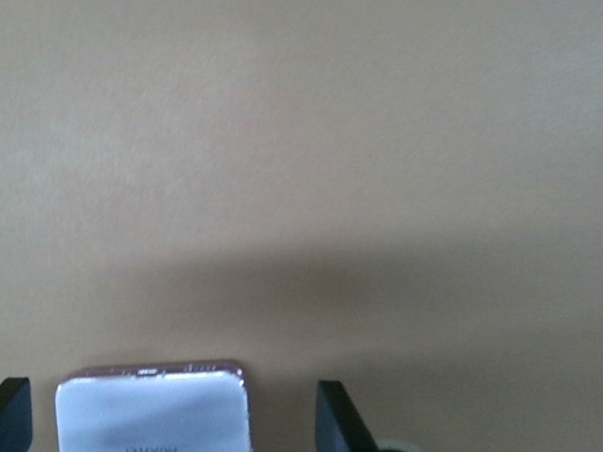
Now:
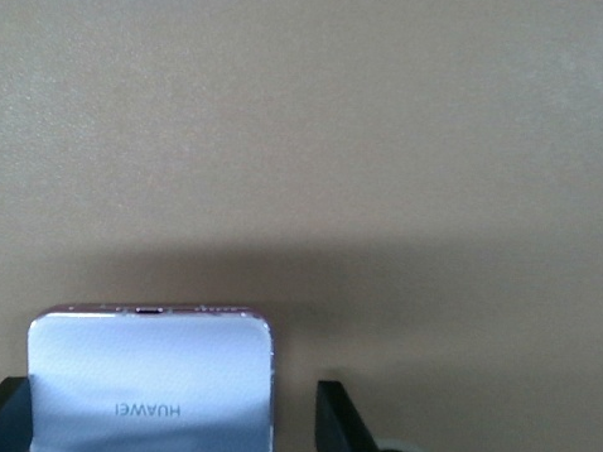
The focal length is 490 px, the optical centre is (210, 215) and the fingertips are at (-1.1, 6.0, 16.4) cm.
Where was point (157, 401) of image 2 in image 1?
[158, 445]
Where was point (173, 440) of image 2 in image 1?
out of view
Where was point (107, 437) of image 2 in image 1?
out of view
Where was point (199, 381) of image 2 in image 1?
[190, 428]
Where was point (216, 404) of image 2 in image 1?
[204, 445]
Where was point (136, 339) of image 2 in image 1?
[138, 397]
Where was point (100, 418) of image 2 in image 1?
out of view
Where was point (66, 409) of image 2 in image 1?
out of view
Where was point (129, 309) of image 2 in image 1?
[132, 372]
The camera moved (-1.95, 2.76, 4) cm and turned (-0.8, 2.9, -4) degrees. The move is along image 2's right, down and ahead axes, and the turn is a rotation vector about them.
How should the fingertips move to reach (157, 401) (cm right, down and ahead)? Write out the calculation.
Match in image 1: (158, 445)
Lens distortion: small
With the camera's turn undone = (158, 445) rotated by (0.8, -2.9, 4) degrees = (117, 433)
Shift in x = 117 - 157 = -40 px
Pixels from centre = 117 - 210 = -93 px
Depth = (focal length * move right - pixels from centre * move ahead) / shift = (490 * (-1.95) - (-93) * 4) / (-40) = (-955.5 - (-372)) / (-40) = -583.5 / (-40) = 14.6 cm
Right of the camera = (x - centre x) * depth / focal length = (157 - 210) * 14.6 / 490 = -1.6 cm
Down from the camera = (y - centre y) * depth / focal length = (401 - 215) * 14.6 / 490 = 5.5 cm
Offset = (right, down, depth) - fingertips = (-1.6, 5.5, 14.6) - (-1.1, 6.0, 16.4) = (-0.5, -0.5, -1.8) cm
Would closing now pinch that exact spot? yes
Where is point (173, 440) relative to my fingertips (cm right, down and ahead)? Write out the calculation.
Match in image 1: out of view, so can't triangulate
Depth by eye ≈ 14.7 cm
Right of the camera = (x - centre x) * depth / focal length = (173 - 210) * 14.7 / 490 = -1.1 cm
Down from the camera = (y - centre y) * depth / focal length = (440 - 215) * 14.7 / 490 = 6.8 cm
Offset = (right, down, depth) - fingertips = (-1.1, 6.8, 14.7) - (-1.1, 6.0, 16.4) = (0.0, 0.8, -1.7) cm
Would closing now pinch that exact spot? yes
